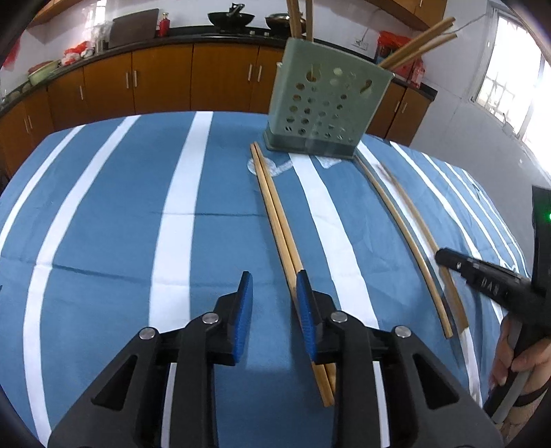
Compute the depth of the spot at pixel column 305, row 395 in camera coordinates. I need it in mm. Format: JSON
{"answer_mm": 99}

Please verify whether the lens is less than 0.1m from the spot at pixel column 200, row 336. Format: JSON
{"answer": true}

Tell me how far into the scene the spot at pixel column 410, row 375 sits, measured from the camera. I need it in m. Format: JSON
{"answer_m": 0.042}

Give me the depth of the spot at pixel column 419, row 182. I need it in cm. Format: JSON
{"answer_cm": 30.9}

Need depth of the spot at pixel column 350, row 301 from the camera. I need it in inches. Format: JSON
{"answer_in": 5.8}

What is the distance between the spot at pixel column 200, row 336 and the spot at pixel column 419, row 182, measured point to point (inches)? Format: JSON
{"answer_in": 15.4}

